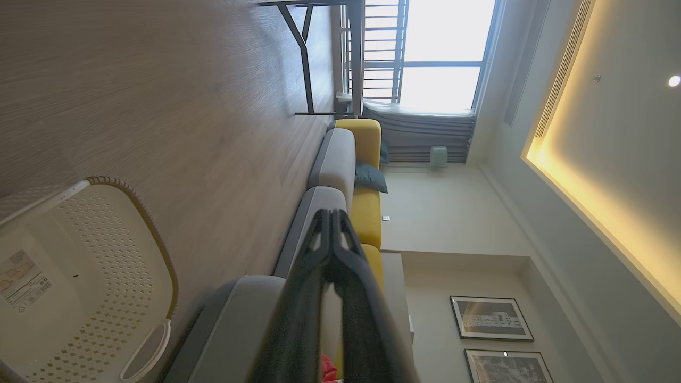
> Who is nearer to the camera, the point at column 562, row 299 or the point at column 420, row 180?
Pretty sure it's the point at column 562, row 299.
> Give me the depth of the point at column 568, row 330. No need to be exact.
6ft.
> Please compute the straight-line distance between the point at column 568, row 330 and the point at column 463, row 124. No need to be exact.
8ft
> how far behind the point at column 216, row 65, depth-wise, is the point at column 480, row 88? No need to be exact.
The gap is 8ft.
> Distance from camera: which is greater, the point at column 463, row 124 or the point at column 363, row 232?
The point at column 463, row 124 is deeper.
